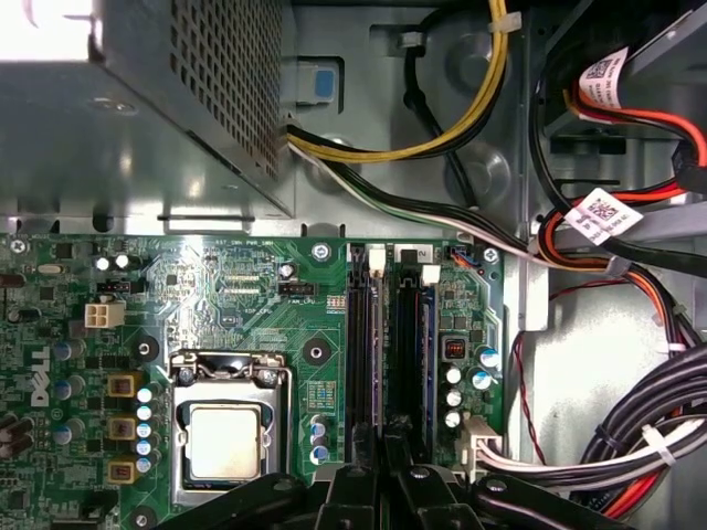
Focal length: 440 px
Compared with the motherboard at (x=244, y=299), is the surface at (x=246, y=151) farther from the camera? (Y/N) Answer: N
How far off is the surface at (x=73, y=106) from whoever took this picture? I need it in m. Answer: approx. 0.062 meters
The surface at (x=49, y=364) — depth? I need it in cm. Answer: approx. 19.1 centimeters
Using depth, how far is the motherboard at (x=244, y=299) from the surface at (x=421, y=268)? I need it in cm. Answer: approx. 7.7 centimeters
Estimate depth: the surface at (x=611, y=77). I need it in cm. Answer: approx. 12.8 centimeters
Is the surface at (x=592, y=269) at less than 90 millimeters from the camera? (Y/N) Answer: N
